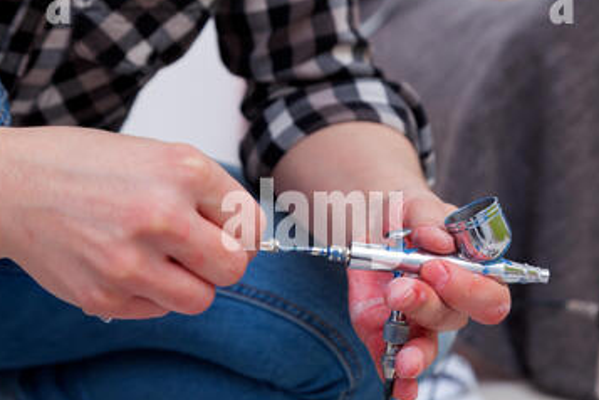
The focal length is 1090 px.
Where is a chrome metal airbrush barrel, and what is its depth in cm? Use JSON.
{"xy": [413, 261], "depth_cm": 61.3}
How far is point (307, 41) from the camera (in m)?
0.829
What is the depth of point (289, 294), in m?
0.811
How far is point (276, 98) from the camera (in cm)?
84.0
